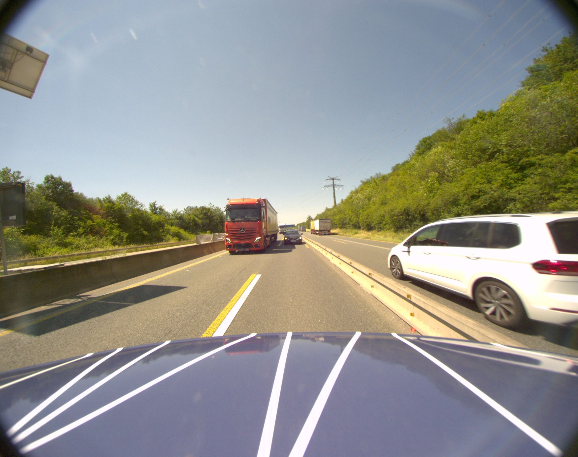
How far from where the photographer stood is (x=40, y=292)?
16.0 ft

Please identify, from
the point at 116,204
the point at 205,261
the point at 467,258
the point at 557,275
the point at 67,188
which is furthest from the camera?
the point at 116,204

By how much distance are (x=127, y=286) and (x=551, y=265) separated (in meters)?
9.45

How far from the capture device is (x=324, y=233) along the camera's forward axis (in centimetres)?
4053

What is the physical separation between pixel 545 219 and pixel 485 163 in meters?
5.65

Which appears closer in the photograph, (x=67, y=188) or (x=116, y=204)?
(x=67, y=188)

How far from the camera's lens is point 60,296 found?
520 centimetres

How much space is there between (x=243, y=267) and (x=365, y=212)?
27.3 m

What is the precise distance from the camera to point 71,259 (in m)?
22.1

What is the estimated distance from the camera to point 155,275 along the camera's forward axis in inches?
324

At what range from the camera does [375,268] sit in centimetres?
792

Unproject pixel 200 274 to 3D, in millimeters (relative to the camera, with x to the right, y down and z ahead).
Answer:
(-3616, 1755, 8147)

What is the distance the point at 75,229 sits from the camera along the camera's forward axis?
2954cm

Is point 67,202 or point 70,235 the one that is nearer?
point 70,235

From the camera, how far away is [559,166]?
9926mm

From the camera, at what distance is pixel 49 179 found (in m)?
30.3

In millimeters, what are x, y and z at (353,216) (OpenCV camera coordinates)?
(12456, -2861, 39975)

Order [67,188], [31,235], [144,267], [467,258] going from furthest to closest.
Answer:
[67,188]
[31,235]
[144,267]
[467,258]

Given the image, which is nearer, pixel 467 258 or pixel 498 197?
pixel 467 258

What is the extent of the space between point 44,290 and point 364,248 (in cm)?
1526

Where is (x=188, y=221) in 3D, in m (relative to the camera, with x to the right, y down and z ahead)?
(-30.09, -2.75, 60.36)

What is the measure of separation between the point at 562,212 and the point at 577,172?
1.94 meters

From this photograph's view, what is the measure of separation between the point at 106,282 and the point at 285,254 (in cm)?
865
